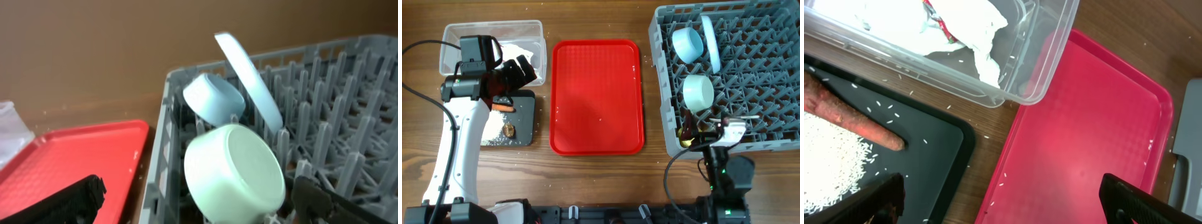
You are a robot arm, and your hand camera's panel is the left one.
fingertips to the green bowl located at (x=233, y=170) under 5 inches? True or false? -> true
